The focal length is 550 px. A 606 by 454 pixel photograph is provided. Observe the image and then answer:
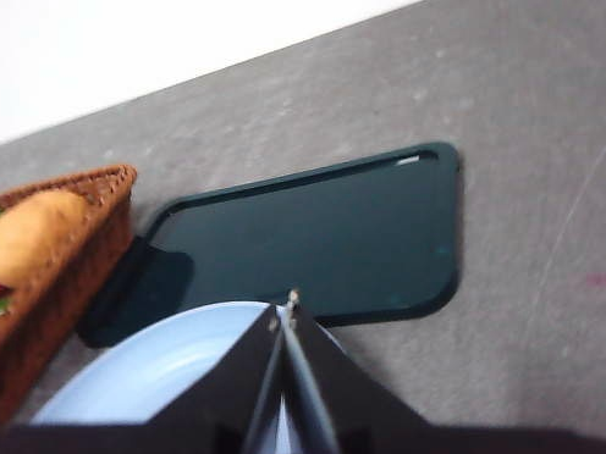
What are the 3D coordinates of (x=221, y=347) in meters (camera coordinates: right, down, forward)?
(-0.046, 0.069, 0.316)

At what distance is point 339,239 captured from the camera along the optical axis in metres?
0.361

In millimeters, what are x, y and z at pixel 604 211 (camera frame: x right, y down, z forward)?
(159, -8, 299)

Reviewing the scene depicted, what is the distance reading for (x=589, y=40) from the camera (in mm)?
443

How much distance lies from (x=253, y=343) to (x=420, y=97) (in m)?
0.415

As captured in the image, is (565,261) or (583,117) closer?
(565,261)

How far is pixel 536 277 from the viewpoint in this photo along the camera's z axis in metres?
0.281

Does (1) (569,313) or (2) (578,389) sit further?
(1) (569,313)

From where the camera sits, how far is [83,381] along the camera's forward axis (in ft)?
1.038

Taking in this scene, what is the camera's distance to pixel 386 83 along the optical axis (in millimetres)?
533

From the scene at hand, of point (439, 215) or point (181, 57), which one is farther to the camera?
point (181, 57)

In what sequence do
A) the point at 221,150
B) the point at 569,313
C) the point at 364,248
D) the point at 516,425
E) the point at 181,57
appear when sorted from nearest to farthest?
the point at 516,425 < the point at 569,313 < the point at 364,248 < the point at 221,150 < the point at 181,57

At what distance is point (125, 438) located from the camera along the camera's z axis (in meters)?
0.056

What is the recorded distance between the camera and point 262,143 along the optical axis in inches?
21.18

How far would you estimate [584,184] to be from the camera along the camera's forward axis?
31.9 cm

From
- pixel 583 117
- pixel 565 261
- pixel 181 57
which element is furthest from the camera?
pixel 181 57

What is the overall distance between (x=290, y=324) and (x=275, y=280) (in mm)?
239

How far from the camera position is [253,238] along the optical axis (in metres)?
0.404

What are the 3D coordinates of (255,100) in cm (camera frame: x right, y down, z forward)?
(-5.5, -14.8, 63.7)

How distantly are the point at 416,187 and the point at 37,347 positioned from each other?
0.895 ft

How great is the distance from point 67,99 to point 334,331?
729 millimetres

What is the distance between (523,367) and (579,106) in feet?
0.710

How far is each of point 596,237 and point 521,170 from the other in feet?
0.253
